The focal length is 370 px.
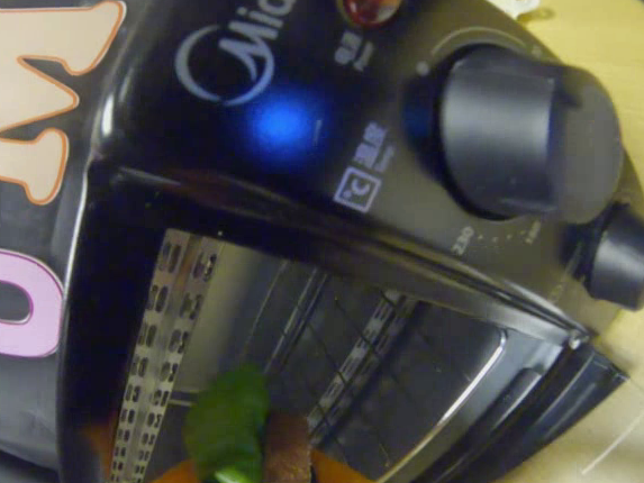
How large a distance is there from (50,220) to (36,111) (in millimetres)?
188

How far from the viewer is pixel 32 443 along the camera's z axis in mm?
486

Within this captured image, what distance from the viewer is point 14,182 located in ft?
1.245

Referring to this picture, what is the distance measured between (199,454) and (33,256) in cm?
51.6

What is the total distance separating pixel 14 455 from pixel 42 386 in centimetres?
27.3

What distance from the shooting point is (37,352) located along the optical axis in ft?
1.558

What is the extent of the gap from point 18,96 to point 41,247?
0.269 meters

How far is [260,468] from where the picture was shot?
92mm

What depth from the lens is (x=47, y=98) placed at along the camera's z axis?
36.2cm

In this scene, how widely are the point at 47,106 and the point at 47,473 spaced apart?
2.713ft

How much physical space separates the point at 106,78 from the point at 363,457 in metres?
0.559

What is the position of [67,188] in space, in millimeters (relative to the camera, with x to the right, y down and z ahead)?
(-343, -103, 422)

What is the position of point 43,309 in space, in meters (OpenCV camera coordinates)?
(-0.445, 0.107, 0.460)

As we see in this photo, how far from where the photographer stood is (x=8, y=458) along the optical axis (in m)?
0.440

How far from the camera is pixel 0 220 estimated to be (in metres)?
0.387

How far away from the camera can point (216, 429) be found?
10.2cm

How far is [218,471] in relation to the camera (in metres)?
0.088

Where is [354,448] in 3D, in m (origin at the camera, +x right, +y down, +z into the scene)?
(0.028, 0.159, 0.213)
